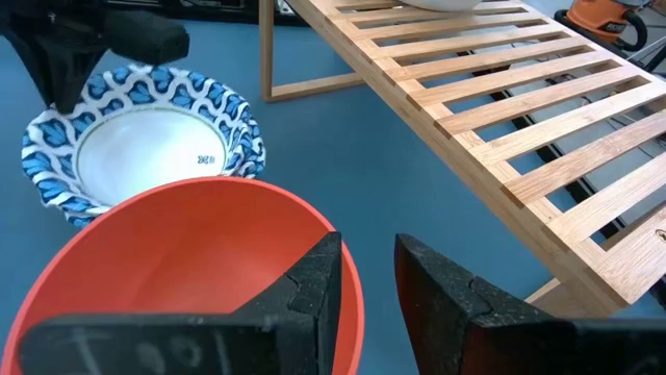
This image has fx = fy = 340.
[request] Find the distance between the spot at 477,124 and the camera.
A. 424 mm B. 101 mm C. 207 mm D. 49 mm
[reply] C.
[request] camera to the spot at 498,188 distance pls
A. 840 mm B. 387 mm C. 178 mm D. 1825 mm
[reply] C.
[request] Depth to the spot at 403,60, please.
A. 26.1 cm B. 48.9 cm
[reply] A.
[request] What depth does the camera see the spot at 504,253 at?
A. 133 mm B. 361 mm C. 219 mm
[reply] B.
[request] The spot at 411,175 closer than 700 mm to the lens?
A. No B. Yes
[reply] B.
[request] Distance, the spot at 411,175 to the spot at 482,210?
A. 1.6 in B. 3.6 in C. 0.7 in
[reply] B.
